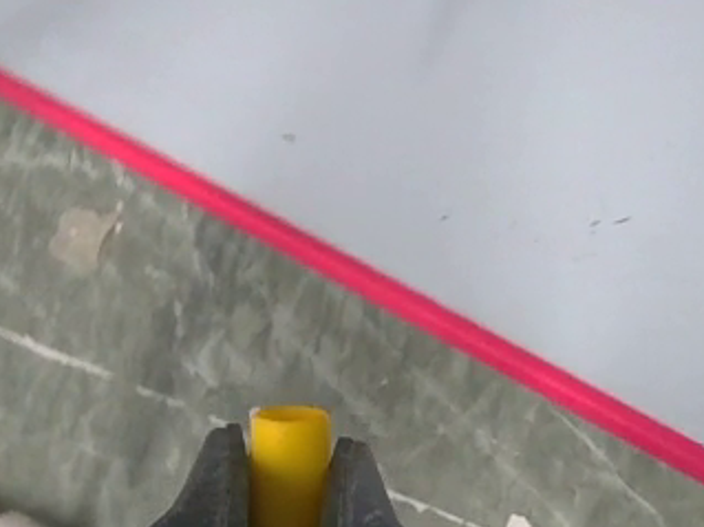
<question>What is the depth value of pixel (x=40, y=20)? [centimetres]</question>
<answer>30.4</answer>
<question>what is distance of pixel (x=446, y=245) to the camera
[centimetres]</question>
<answer>24.5</answer>
<question>How far back is pixel (x=521, y=406) relative to pixel (x=299, y=73), as seen by the camera? [centimetres]</question>
<answer>9.7</answer>
<question>How long would a straight line from pixel (x=40, y=20) to pixel (x=603, y=208) be? [centimetres]</question>
<answer>18.1</answer>
<question>Does pixel (x=20, y=340) lie farther from the camera than pixel (x=603, y=208)? Write 1 for yes and 0 for no.</question>
<answer>1</answer>
<question>From the camera's point of view, is pixel (x=641, y=331) more than 17 cm away? Write 1 for yes and 0 for no.</question>
<answer>1</answer>
